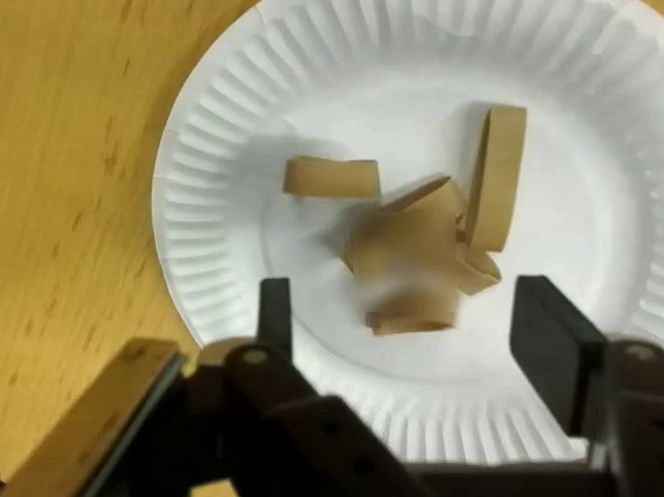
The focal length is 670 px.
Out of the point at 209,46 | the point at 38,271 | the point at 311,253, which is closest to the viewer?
the point at 209,46

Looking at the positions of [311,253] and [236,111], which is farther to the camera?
[311,253]

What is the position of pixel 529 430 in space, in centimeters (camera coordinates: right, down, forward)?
(8.8, 8.1, 30.5)

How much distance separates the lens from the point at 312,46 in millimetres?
245

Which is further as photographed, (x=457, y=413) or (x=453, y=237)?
(x=457, y=413)

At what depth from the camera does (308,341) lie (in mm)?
317

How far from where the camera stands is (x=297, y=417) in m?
0.097

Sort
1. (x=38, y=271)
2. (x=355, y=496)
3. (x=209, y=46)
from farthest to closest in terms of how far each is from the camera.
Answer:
(x=38, y=271) > (x=209, y=46) > (x=355, y=496)

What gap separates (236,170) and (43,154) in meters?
0.094

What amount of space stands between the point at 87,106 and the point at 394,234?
0.142 meters

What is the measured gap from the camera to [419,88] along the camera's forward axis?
25.0 centimetres

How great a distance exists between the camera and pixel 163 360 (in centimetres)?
11.8

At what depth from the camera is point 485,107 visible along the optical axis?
24.9cm

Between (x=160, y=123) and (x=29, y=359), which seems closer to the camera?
(x=160, y=123)

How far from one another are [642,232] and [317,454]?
0.205 meters

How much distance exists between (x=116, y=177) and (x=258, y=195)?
68mm

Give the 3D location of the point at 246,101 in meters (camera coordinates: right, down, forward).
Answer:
(-0.034, -0.057, 0.260)

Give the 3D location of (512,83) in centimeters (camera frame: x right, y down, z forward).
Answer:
(6.4, -5.9, 24.2)

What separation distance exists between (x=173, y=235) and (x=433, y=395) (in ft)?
0.461

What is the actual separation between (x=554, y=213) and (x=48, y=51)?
0.706ft

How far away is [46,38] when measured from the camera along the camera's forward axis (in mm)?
272

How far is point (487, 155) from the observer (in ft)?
0.821

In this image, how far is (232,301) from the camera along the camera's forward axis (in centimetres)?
30.8
